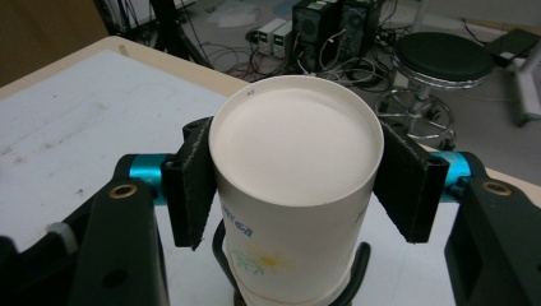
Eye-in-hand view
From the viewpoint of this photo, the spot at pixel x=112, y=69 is 543 millimeters away.
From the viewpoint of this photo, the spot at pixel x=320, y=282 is 108 millimeters away.
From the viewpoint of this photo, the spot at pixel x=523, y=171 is 1140 millimeters away.
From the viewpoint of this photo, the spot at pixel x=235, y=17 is 2291 millimeters away.
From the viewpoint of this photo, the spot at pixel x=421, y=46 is 962 millimeters away.
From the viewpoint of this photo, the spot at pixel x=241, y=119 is 101 millimeters away.
